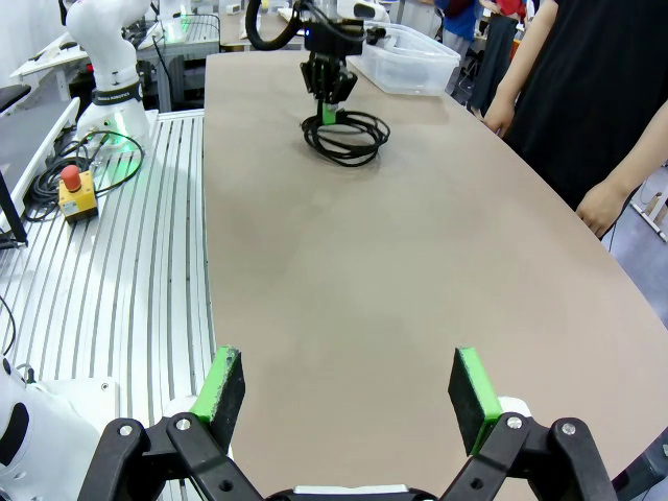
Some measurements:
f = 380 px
(1) What's the distance between the point at [594, 128] and the point at [405, 415]? [centimeters] Reply in plain English.
Solution: The segment joining the point at [594, 128] and the point at [405, 415] has a length of 72.4 cm.
(2) Looking at this photo, what's the depth of the point at [75, 434]? [centimeters] Reply in plain English.
Solution: The point at [75, 434] is at a depth of 30.7 cm.
(3) Is the point at [588, 211] less than 34 cm away from where the picture was taken? (yes/no)
Solution: no
